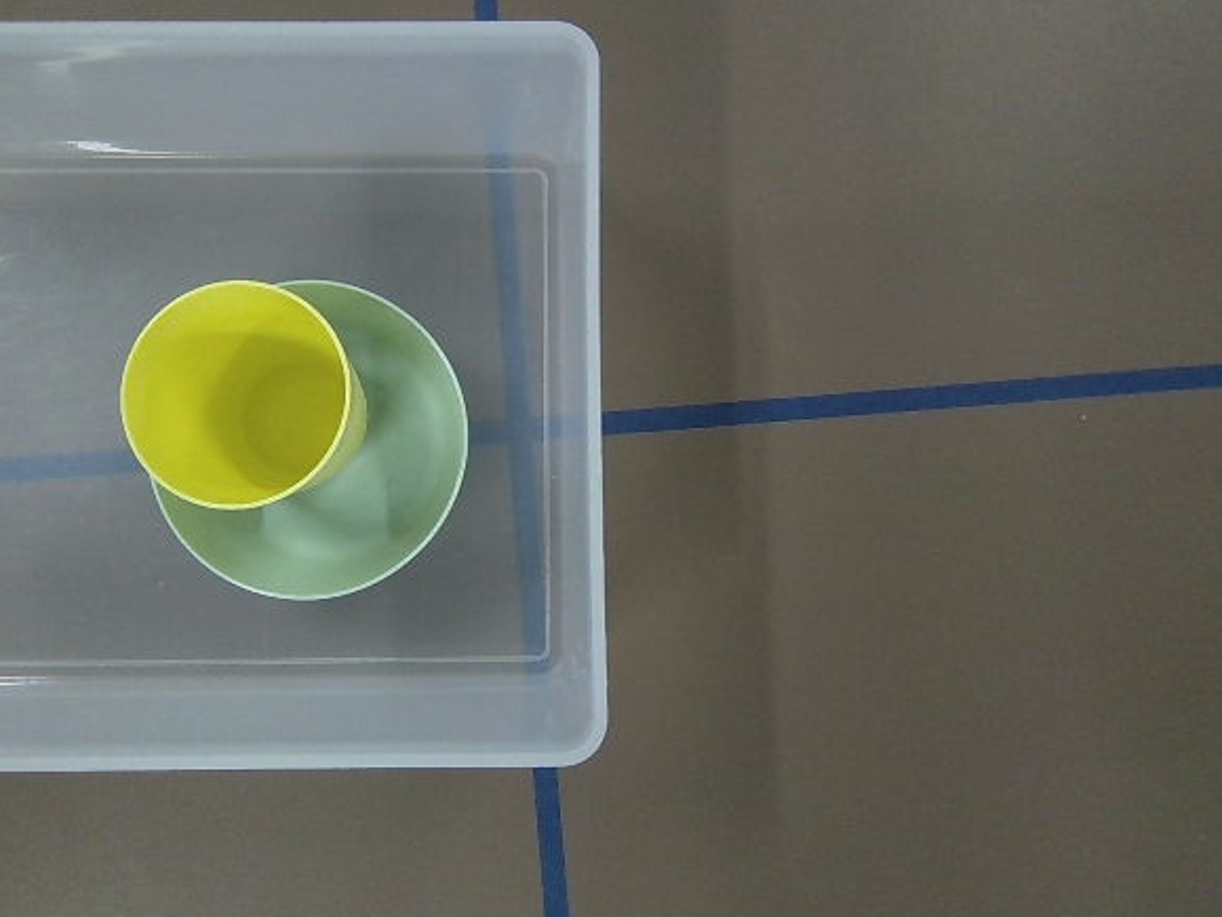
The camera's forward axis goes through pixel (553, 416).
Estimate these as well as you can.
1. x, y, z in meters of the yellow cup relative to the camera (x right, y forward, z up)?
(-0.127, 0.401, 0.011)
